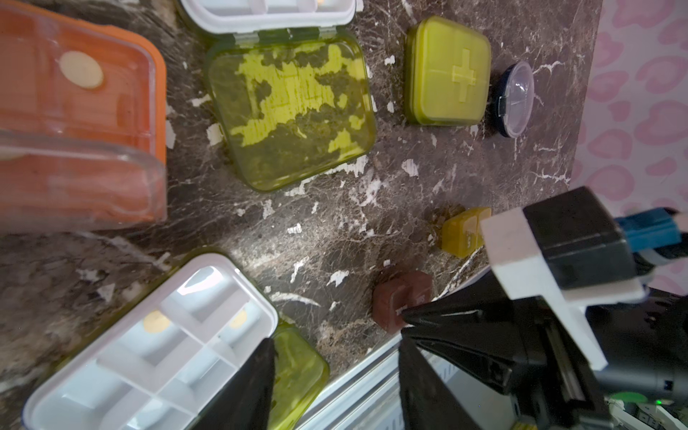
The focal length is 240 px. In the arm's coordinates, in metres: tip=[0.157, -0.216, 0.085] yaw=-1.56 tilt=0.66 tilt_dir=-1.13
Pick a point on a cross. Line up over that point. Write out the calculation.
Cross: pixel (464, 75)
Spot straight below the gripper: (267, 275)
Gap right in the image ≈ 0.168 m
Gap up in the image ≈ 0.132 m
Image right, in the arm's axes = (cos(yaw), sin(yaw)) = (cos(-1.56), sin(-1.56)) = (0.011, -1.000)
Image up, in the arm's axes = (-sin(yaw), cos(yaw)) = (1.000, 0.011)
Move = gap right · image right + gap up · image up = 0.168 · (0.011, -1.000) + 0.132 · (1.000, 0.011) = (0.134, -0.167) m
Target = tip + move = (0.157, -0.216) + (0.134, -0.167) = (0.291, -0.383) m
Length of the move = √(0.134² + (-0.167)²) = 0.214 m
Already lined up (within 0.02 m)? 0.214 ≥ 0.02, so no
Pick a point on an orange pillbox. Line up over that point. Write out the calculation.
Orange pillbox: pixel (74, 94)
Spot straight below the gripper: (267, 275)
Gap right in the image ≈ -0.070 m
Gap up in the image ≈ 0.092 m
Image right, in the arm's axes = (cos(yaw), sin(yaw)) = (cos(-1.56), sin(-1.56)) = (0.011, -1.000)
Image up, in the arm's axes = (-sin(yaw), cos(yaw)) = (1.000, 0.011)
Move = gap right · image right + gap up · image up = -0.070 · (0.011, -1.000) + 0.092 · (1.000, 0.011) = (0.091, 0.071) m
Target = tip + move = (0.157, -0.216) + (0.091, 0.071) = (0.248, -0.145) m
Length of the move = √(0.091² + 0.071²) = 0.115 m
Already lined up (within 0.02 m)? 0.115 ≥ 0.02, so no
